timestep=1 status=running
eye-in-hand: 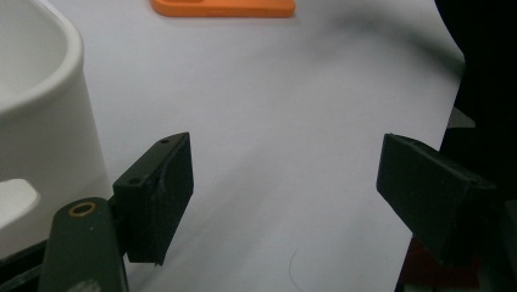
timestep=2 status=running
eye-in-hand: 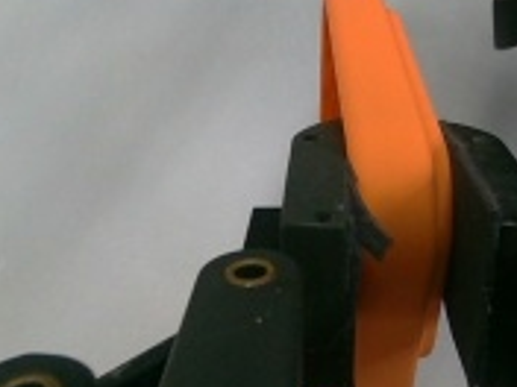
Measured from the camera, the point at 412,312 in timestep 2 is 10cm away.
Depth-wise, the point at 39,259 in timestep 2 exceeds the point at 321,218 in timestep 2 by 17cm.
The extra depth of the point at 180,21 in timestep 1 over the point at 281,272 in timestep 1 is 10cm.
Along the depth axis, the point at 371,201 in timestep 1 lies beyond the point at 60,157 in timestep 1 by 11cm.
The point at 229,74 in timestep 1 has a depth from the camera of 22cm.
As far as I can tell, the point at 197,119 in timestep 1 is 18cm from the camera.
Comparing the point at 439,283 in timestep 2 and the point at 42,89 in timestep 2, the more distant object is the point at 42,89 in timestep 2.
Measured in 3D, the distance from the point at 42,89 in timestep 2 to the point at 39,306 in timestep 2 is 10cm.
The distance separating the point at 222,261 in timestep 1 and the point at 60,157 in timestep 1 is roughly 9cm.
